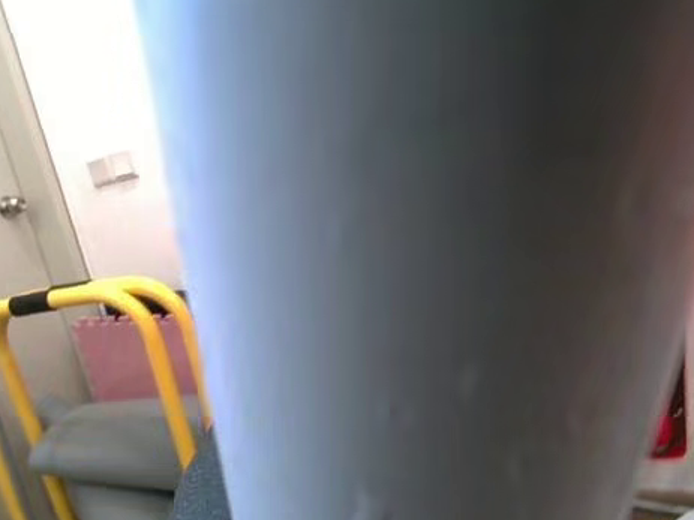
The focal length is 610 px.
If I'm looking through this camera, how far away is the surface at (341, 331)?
4.6 cm
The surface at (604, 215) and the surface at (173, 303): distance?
118.6 cm
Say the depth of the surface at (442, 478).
4.9 cm
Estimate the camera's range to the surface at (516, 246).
4.4 cm
